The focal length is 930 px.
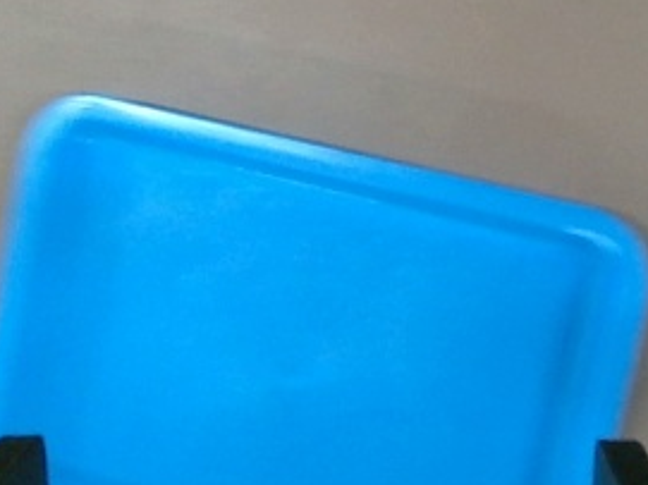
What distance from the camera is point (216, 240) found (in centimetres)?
51.5

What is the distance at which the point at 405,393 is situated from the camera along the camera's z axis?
50.6 centimetres

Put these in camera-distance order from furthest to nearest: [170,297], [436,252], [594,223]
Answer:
[170,297], [436,252], [594,223]

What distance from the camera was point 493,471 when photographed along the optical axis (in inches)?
19.76

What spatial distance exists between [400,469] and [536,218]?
15.9cm

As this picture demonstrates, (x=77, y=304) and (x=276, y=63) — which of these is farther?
(x=77, y=304)

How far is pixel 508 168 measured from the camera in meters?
0.480

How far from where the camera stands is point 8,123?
20.90 inches

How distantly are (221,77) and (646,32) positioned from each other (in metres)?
0.226

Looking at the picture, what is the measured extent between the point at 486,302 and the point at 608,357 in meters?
0.070

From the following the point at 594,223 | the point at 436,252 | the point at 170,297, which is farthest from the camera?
the point at 170,297

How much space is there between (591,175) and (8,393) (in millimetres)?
338

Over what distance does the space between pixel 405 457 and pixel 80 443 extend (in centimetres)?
18.5

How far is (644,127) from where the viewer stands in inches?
18.26

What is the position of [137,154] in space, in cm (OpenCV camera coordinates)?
(-10.3, -5.0, 51.7)

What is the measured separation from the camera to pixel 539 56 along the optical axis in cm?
46.9

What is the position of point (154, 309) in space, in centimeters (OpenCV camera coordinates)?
(-9.3, 3.6, 52.7)

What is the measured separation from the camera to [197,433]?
0.532 meters

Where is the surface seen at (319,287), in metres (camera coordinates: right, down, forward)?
(-0.002, 0.024, 0.508)

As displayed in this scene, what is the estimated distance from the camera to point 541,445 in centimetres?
49.5

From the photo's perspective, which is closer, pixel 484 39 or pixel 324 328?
pixel 484 39

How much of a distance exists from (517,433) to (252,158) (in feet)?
0.659
